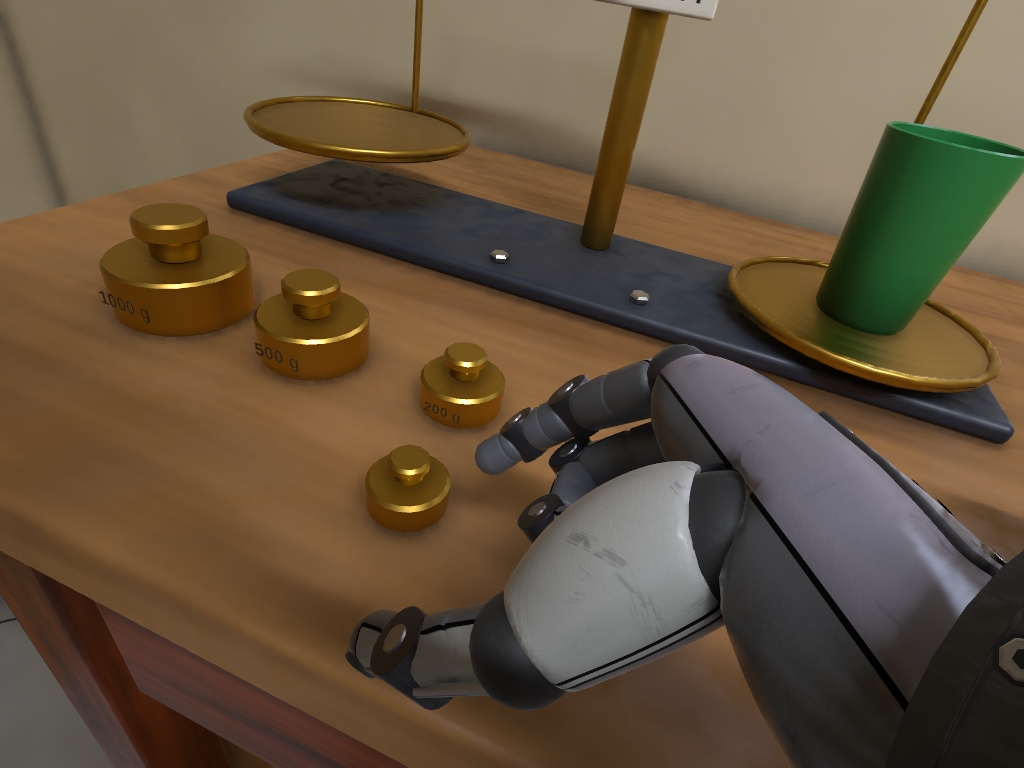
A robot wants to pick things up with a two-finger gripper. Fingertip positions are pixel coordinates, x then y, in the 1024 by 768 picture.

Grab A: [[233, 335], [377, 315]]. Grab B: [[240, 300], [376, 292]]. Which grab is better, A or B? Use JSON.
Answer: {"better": "A", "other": "misses"}

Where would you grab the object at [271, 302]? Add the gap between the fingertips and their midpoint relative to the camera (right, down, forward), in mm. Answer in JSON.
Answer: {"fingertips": [[231, 341], [390, 334]], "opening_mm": 77, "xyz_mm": [-101, -24, 287]}

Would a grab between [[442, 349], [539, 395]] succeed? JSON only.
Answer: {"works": false, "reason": "slips"}

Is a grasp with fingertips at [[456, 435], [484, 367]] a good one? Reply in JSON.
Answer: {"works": true}

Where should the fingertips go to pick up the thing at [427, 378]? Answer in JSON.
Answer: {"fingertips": [[398, 389], [525, 403]]}

